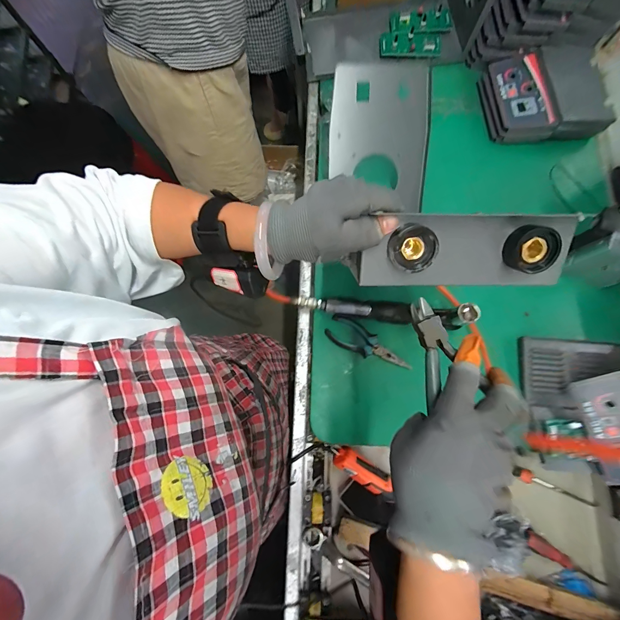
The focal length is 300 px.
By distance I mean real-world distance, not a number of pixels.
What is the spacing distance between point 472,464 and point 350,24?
0.976 metres

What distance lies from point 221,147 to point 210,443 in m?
0.699

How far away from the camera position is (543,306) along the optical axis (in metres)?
0.579

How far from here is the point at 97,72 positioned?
1.612 metres

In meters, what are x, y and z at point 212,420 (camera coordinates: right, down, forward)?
(-0.076, 0.087, 0.239)

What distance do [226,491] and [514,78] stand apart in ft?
2.905

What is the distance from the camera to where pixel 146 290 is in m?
0.341

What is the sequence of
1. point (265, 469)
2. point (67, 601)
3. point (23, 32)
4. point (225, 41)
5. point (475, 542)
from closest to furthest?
point (67, 601), point (475, 542), point (265, 469), point (225, 41), point (23, 32)

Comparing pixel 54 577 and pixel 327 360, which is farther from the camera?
pixel 327 360

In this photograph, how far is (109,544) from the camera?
16.1cm

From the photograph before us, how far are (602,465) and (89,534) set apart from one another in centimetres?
67.5

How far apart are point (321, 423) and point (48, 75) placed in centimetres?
196.4

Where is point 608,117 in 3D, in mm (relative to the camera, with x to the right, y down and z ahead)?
(596, -383, 606)

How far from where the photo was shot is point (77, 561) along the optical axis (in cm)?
14.9

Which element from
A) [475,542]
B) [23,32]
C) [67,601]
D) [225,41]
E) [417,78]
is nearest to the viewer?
[67,601]

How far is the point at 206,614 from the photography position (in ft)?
0.590

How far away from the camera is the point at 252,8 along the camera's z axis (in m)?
0.816

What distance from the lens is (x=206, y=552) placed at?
19.1cm

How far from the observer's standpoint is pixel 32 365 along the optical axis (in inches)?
6.69

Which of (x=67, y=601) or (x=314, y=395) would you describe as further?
(x=314, y=395)

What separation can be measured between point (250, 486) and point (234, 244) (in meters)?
0.206

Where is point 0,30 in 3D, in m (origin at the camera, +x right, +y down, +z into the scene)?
(-1.213, -1.095, 1.191)

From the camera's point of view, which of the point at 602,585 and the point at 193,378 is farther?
the point at 602,585
